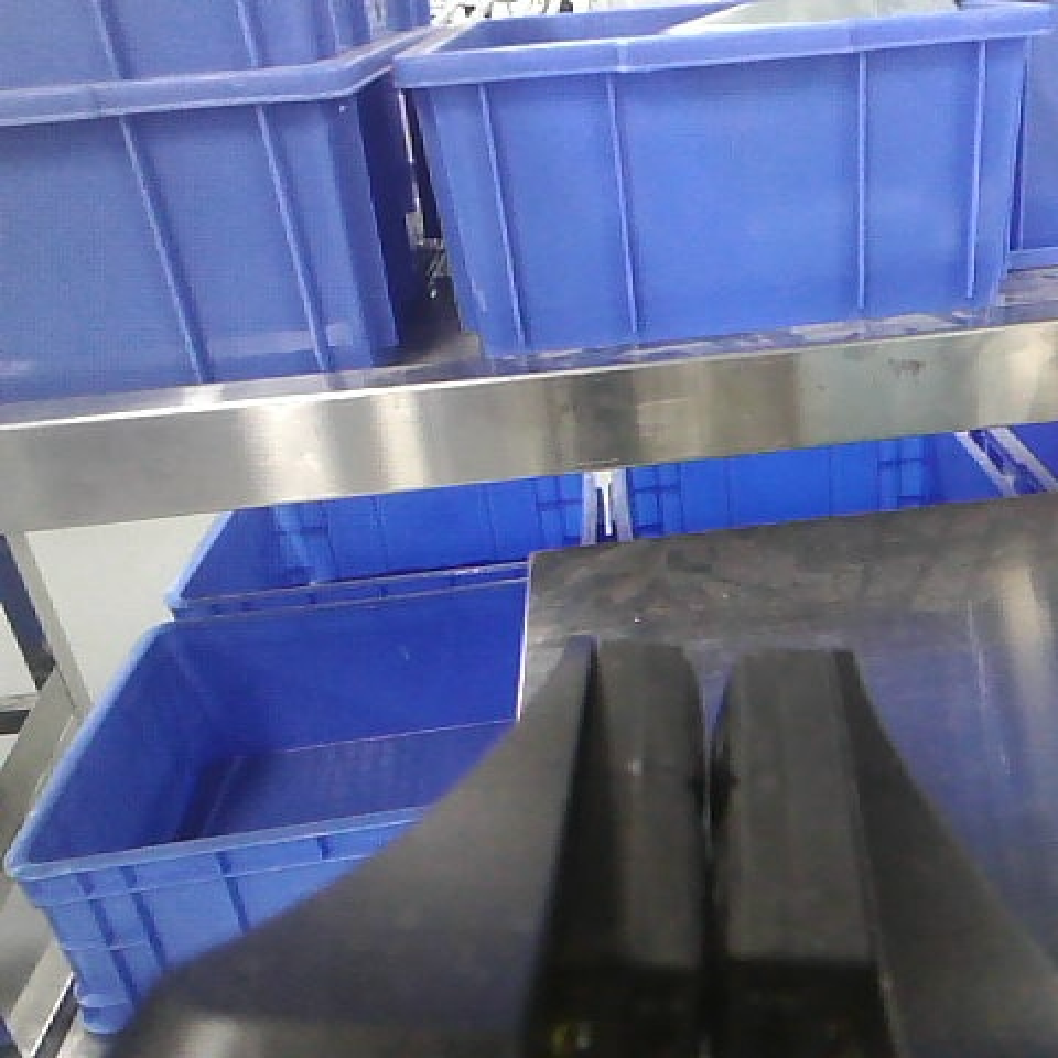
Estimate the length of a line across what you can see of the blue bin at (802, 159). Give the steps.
Physical size ≈ 32.5 cm
Endpoints: (437, 194), (1014, 139)
Size in pixels = √((1014 − 437)² + (194 − 139)²) = 580 px
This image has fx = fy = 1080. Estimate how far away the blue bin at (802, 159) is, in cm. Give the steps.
Distance = focal length × physical size / size in pixels = 1080 × 32.5 / 580 = 60.5 cm
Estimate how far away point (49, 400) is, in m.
0.60
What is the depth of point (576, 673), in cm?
10.9
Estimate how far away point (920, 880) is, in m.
0.08
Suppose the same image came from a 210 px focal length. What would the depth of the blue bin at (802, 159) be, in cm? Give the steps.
Distance = focal length × physical size / size in pixels = 210 × 32.5 / 580 = 11.8 cm
